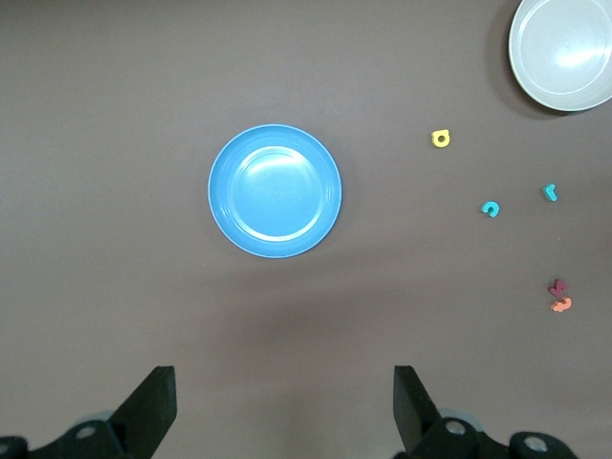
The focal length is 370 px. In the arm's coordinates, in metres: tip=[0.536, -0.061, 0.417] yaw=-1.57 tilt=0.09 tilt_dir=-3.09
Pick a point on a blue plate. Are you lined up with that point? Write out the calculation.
Blue plate: pixel (274, 191)
Going straight down, the gripper lands at: (301, 226)
Gap right in the image: about -0.039 m
Gap up in the image: about 0.054 m
Image right, in the arm's axes = (cos(yaw), sin(yaw)) = (cos(-1.57), sin(-1.57)) = (0.001, -1.000)
Image up, in the arm's axes = (-sin(yaw), cos(yaw)) = (1.000, 0.001)
Move = gap right * image right + gap up * image up = -0.039 * (0.001, -1.000) + 0.054 * (1.000, 0.001) = (0.054, 0.039) m
Goal = tip + move = (0.536, -0.061) + (0.054, 0.039) = (0.590, -0.022) m
Length of the move = sqrt(0.054^2 + 0.039^2) = 0.067 m
Lined up (within 0.02 m)? 0.067 >= 0.02, so no
